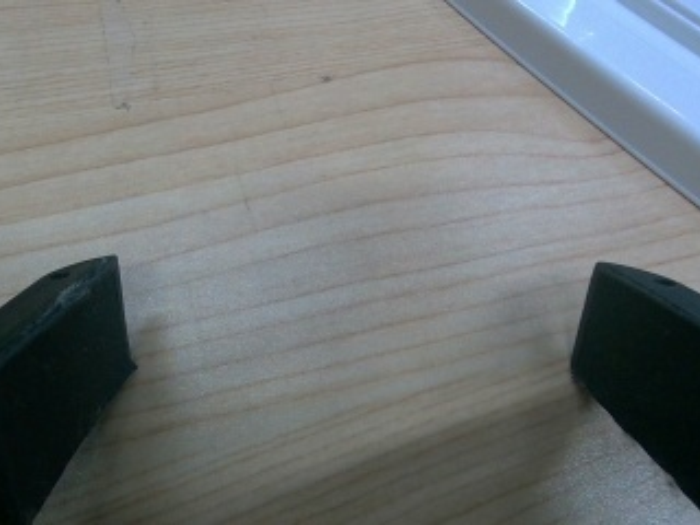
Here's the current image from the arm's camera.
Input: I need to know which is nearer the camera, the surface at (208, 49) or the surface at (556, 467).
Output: The surface at (556, 467)
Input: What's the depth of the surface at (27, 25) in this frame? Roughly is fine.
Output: 13 cm
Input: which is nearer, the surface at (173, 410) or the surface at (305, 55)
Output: The surface at (173, 410)
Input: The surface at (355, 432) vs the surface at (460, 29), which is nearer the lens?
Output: The surface at (355, 432)
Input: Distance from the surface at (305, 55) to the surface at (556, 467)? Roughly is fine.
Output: 12 cm
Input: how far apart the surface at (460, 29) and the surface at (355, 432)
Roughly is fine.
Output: 12 cm
